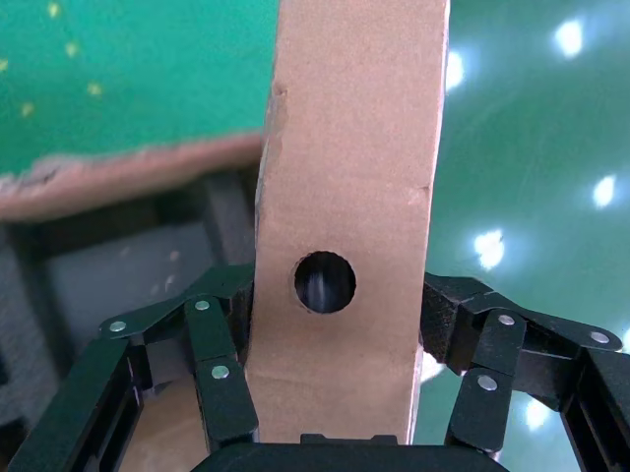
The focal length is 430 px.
Range to the point at x=217, y=208?
a) 0.560 m
b) 0.820 m
a
Need depth of the point at x=18, y=290 from the camera.
a) 0.616 m
b) 0.436 m
b
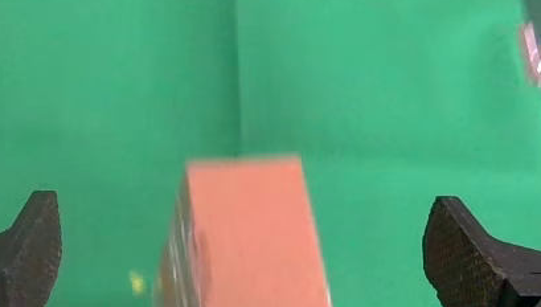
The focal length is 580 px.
Range to the point at x=482, y=185?
a) 0.519 m
b) 0.317 m
c) 0.194 m
d) 0.119 m
a
Need depth of the point at x=503, y=140 from the camera.
a) 1.166 m
b) 0.542 m
b
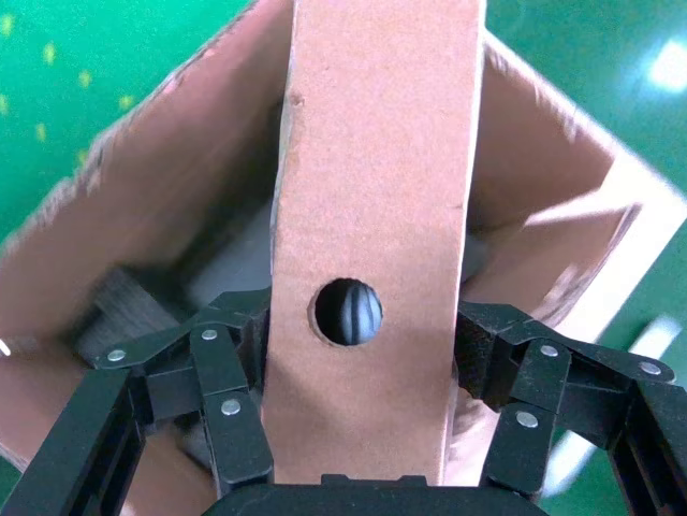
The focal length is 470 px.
Range to the point at x=32, y=96?
a) 0.482 m
b) 1.437 m
c) 2.481 m
d) 0.832 m
a
Need depth of the carton located at x=133, y=205 from the camera.
a) 0.372 m
b) 0.257 m
a
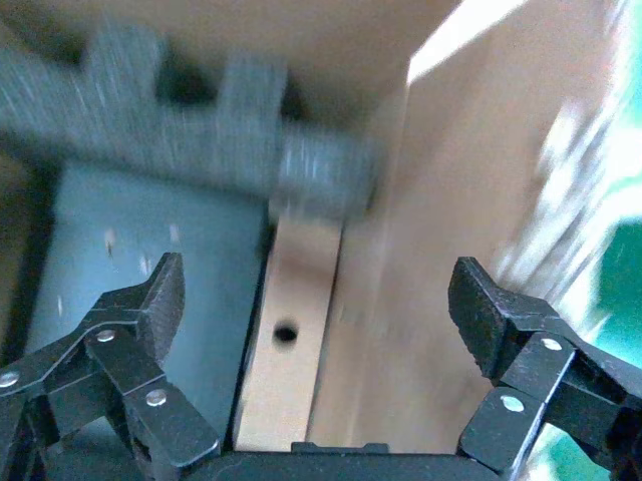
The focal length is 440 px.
Range to the point at x=61, y=371?
a) 0.143 m
b) 0.038 m
c) 0.092 m
d) 0.059 m
c
Need depth of the point at x=84, y=195 from the camera.
a) 0.183 m
b) 0.330 m
c) 0.102 m
b
